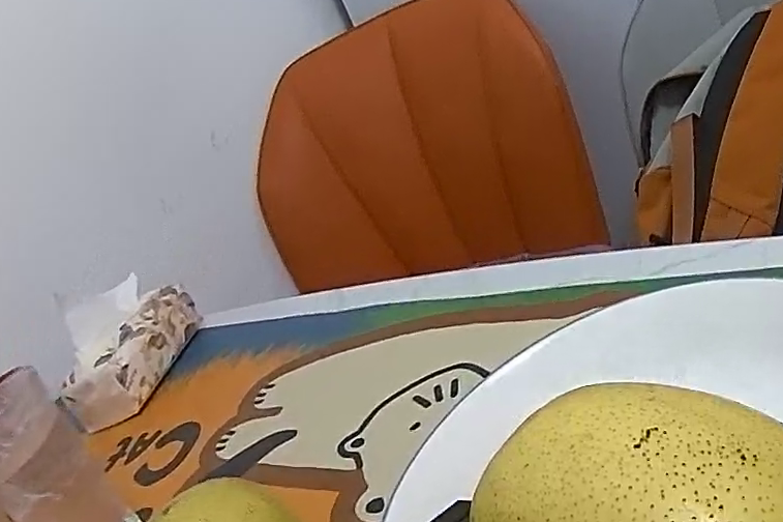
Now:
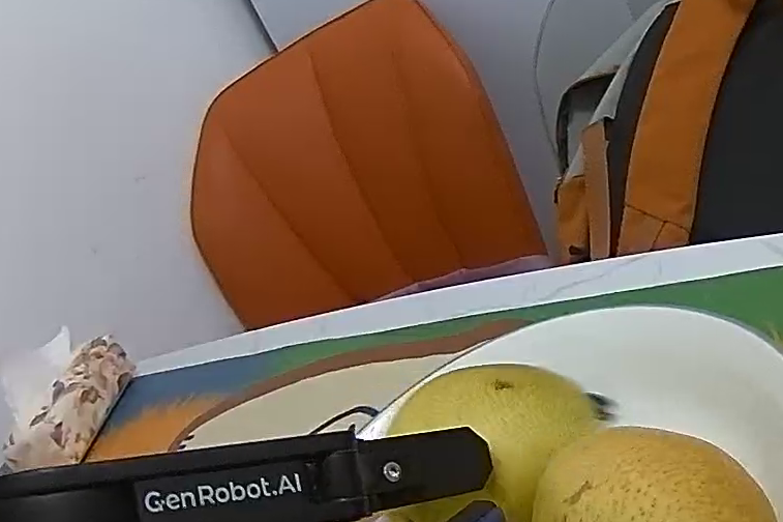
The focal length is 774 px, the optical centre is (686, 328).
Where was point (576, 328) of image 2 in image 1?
[698, 298]
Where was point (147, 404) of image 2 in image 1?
[217, 353]
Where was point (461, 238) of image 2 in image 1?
[527, 223]
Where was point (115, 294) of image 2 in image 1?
[176, 249]
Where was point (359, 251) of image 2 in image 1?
[423, 227]
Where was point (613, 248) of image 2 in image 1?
[696, 237]
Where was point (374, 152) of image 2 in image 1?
[447, 132]
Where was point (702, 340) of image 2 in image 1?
out of view
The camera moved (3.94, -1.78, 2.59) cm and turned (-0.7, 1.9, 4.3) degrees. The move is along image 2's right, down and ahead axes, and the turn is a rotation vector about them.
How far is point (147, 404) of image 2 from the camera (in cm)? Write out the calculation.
Same point in image 1: (217, 353)
Lens distortion: too large to triangulate
Depth ≈ 53.6 cm
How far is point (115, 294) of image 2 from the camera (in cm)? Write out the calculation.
Same point in image 1: (176, 249)
Lens distortion: too large to triangulate
Depth ≈ 81.2 cm
